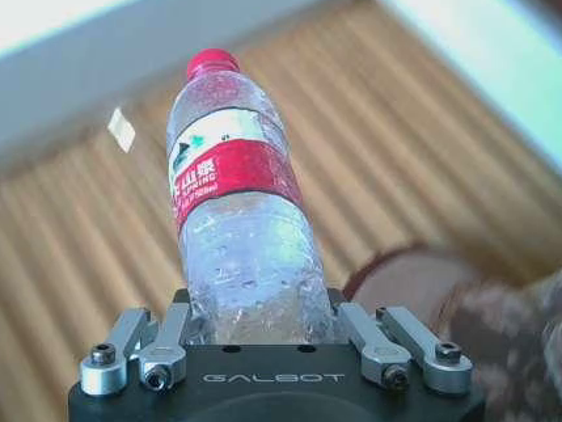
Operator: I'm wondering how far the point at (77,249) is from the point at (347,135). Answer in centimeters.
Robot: Best guess: 95.3 cm.
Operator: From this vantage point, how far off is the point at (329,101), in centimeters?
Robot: Close to 182.6 cm.
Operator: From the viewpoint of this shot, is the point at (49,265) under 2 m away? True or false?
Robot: true
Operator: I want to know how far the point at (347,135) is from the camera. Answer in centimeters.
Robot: Looks like 178.1 cm.
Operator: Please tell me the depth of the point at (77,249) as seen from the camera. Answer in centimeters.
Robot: It's 143.3 cm away.
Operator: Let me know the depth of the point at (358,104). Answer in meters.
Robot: Roughly 1.846 m from the viewpoint.
